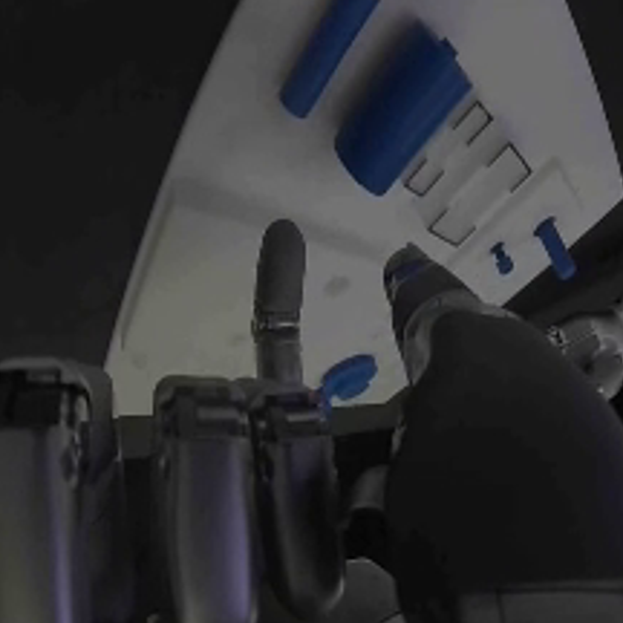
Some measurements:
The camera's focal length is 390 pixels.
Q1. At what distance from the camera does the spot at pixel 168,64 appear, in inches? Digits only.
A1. 5.3

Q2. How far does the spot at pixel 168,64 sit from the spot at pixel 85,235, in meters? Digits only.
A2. 0.086

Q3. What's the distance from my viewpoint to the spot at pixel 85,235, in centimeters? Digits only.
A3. 17.8

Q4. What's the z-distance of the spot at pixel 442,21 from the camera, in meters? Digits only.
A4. 0.150

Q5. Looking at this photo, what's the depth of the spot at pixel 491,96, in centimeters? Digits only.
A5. 18.8

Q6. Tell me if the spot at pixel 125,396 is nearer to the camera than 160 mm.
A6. No.

